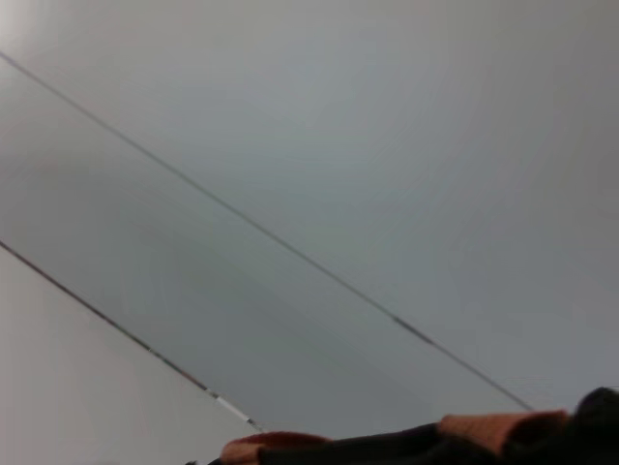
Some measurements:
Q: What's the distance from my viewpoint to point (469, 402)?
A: 0.628 m
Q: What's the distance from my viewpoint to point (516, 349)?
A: 0.552 m
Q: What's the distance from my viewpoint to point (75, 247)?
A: 0.831 m
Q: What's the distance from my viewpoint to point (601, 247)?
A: 0.450 m
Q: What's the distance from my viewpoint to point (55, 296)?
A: 0.914 m
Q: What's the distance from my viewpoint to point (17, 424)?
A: 0.804 m
